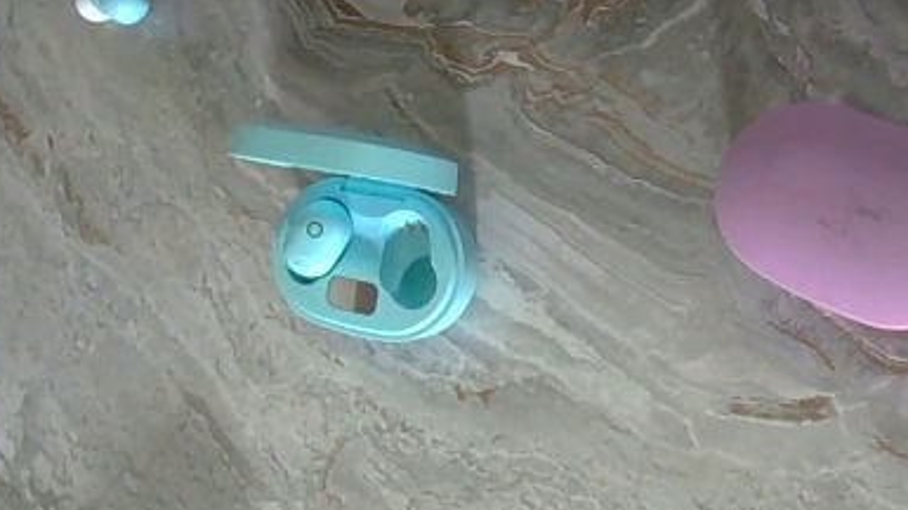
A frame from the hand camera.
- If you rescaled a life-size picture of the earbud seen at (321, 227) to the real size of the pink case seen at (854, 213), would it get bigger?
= yes
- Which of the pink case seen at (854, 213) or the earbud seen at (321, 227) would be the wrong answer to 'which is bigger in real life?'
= the earbud
